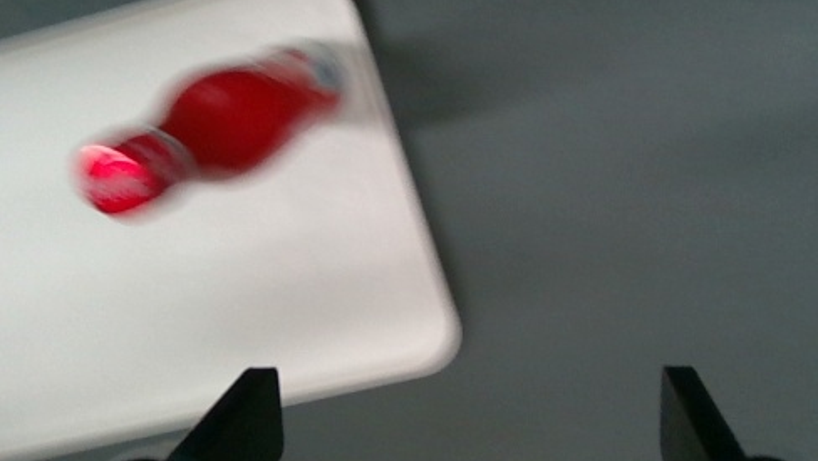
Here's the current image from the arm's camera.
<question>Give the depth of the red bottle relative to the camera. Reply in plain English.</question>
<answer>Looks like 26.7 cm.</answer>
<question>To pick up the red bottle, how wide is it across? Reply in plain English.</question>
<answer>I'd put it at 4.5 cm.</answer>
